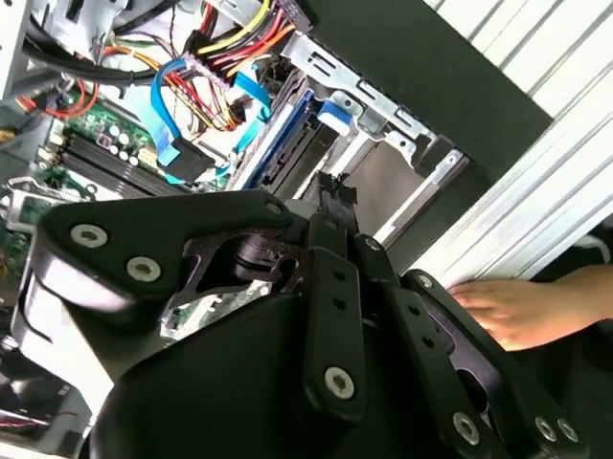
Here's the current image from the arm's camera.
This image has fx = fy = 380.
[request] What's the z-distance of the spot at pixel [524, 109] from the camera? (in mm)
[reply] 171 millimeters
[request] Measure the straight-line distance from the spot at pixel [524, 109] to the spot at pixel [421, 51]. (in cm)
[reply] 5.6 centimeters
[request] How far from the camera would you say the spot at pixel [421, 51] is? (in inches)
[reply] 6.2 inches
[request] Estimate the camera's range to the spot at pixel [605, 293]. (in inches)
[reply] 17.0 inches
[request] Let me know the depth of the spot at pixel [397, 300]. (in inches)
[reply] 3.8 inches
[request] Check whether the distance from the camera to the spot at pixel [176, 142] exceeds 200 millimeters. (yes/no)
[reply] no
